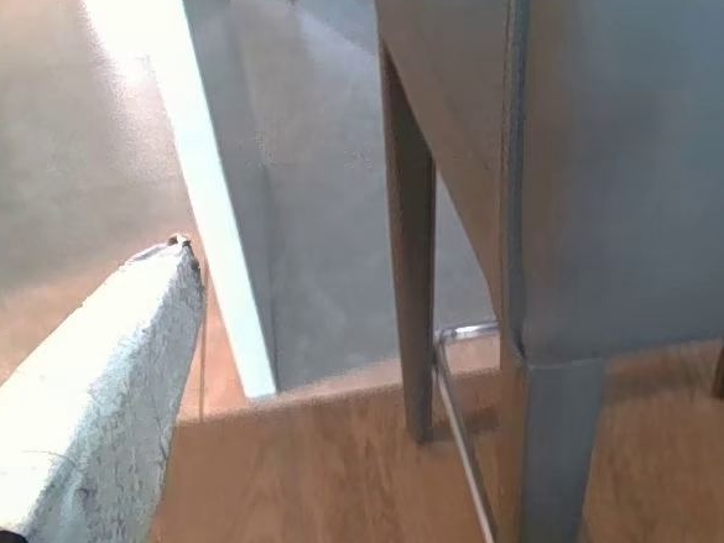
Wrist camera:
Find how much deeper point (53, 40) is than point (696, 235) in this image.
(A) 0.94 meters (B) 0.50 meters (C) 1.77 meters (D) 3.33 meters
C

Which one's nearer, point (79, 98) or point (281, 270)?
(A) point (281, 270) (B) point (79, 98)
A

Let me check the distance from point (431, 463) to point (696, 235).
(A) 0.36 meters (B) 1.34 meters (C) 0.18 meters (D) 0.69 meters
D

